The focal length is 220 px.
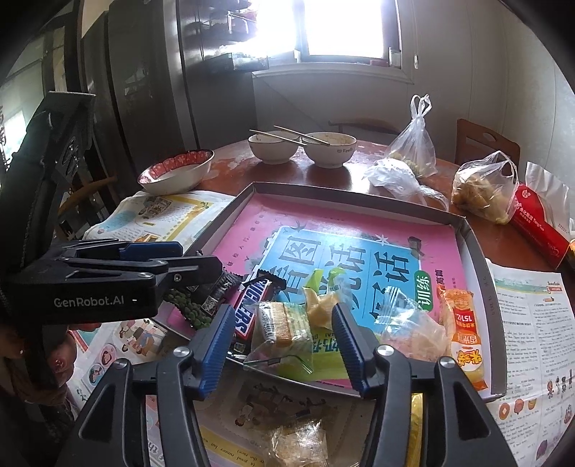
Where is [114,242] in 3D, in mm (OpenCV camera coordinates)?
(-142, -7, 143)

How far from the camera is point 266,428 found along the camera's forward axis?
0.122 m

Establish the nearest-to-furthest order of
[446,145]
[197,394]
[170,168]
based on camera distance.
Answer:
1. [197,394]
2. [170,168]
3. [446,145]

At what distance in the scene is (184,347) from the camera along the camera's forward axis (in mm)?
78

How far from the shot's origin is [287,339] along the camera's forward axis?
12.7 cm

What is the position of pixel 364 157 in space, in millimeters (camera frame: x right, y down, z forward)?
(193, -229, 479)

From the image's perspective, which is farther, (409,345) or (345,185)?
(345,185)

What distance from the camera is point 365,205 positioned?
270 mm

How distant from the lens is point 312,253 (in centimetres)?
23.5

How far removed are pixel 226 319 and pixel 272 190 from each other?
22.9 centimetres

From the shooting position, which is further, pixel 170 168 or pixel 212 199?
pixel 170 168

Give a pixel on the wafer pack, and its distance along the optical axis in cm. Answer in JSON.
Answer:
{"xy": [282, 329], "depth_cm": 13.2}

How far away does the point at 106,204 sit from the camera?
128.1 cm

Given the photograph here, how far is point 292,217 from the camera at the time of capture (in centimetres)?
28.1

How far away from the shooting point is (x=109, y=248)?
0.136 meters

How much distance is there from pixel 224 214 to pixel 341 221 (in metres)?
0.146

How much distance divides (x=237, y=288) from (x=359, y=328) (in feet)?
0.424

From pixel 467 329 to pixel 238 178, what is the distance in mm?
436
